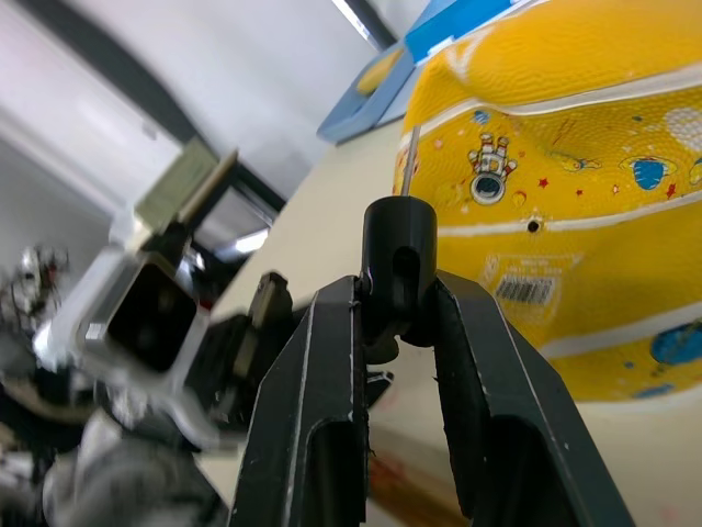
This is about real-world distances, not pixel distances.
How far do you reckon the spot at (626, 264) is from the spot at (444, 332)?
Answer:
Approximately 10.1 cm.
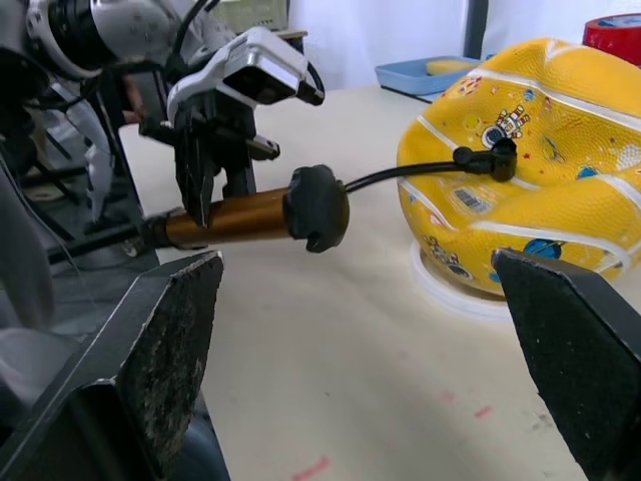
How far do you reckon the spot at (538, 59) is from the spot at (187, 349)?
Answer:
Approximately 26.7 cm.
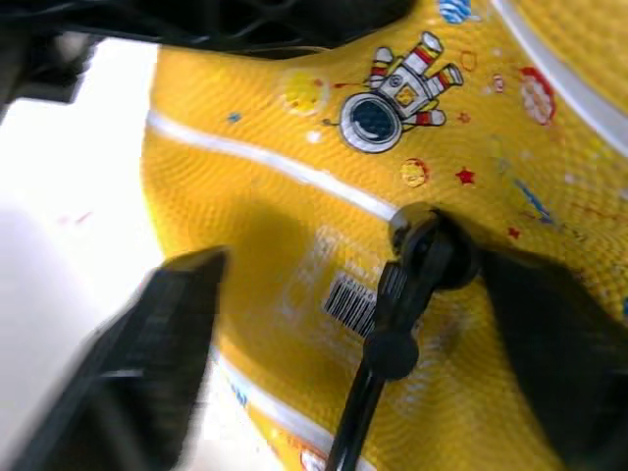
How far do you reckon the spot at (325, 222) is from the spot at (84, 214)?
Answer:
Approximately 15.4 cm.
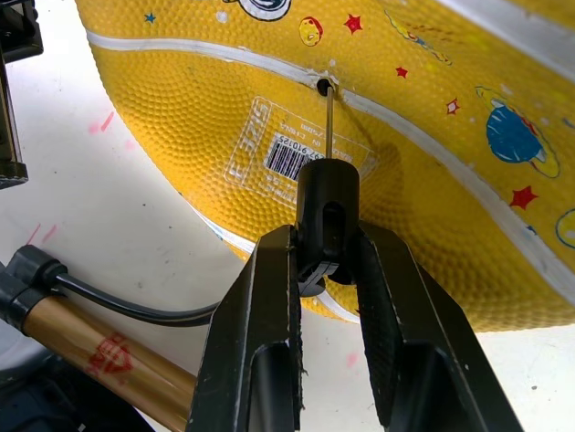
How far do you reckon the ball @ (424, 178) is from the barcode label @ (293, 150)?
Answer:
Approximately 4.8 cm.
